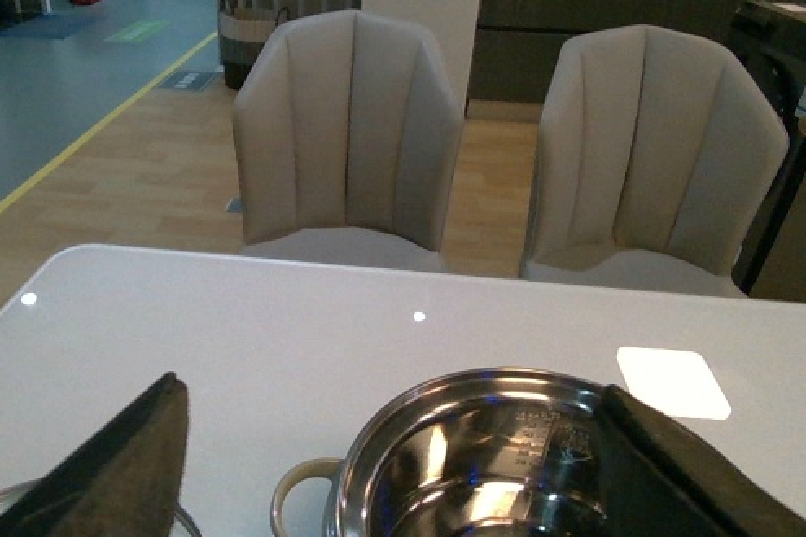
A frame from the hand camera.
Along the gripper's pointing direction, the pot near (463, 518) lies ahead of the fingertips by 0.205 meters.
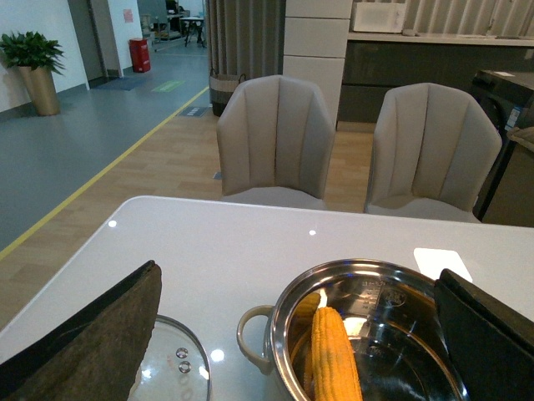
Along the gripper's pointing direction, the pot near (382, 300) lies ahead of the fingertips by 0.219 meters.
